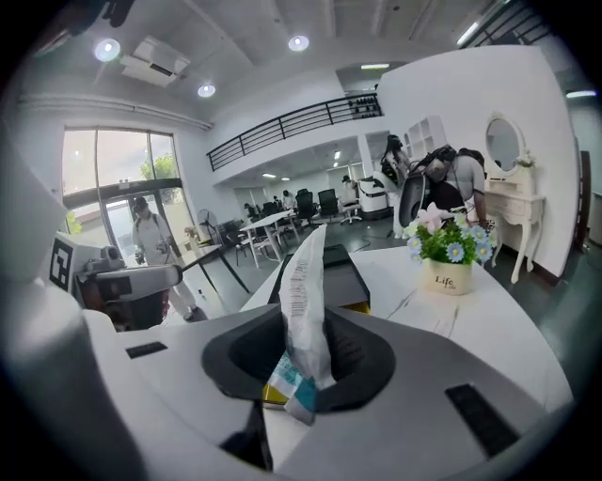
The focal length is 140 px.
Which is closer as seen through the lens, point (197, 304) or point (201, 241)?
point (197, 304)

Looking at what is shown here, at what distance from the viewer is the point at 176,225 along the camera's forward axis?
133.87 inches

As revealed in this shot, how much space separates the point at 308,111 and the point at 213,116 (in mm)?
3481

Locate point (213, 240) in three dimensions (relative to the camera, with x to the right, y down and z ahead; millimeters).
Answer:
(-2741, 156, 4010)

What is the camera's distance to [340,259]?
14.42 inches

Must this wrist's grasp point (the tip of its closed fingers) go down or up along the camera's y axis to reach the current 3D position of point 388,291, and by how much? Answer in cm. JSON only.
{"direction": "down", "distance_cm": 8.6}

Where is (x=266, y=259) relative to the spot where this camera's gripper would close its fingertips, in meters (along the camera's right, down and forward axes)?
(-0.667, 0.398, 2.521)

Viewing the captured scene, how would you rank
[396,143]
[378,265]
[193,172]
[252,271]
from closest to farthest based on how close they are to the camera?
[378,265], [396,143], [252,271], [193,172]

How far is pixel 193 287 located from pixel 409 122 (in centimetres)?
525.4

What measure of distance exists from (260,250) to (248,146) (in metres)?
3.46

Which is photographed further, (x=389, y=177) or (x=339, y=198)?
(x=339, y=198)

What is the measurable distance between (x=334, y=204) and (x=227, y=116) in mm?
4822

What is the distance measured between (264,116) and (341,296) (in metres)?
5.29

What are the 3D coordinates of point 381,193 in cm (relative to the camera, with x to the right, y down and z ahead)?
(182.0, -96.8, 296.8)

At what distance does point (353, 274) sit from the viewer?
0.31m

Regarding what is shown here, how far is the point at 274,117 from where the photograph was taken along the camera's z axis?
3606mm

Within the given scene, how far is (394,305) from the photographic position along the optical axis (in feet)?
0.87

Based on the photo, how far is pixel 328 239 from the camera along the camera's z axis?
9.327ft

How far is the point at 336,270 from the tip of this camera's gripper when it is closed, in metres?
0.26

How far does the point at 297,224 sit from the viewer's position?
4289mm

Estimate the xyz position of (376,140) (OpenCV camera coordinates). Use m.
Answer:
(2.313, -2.978, 3.648)

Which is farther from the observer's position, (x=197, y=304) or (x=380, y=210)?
(x=380, y=210)

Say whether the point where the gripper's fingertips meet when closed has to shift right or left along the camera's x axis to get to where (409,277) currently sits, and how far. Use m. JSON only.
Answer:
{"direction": "right", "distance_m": 0.296}

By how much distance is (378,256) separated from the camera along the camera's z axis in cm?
47.2

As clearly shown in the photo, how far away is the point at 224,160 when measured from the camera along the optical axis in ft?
14.20

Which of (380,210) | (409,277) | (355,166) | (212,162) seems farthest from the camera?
(355,166)

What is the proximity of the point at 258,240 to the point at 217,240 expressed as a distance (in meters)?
2.34
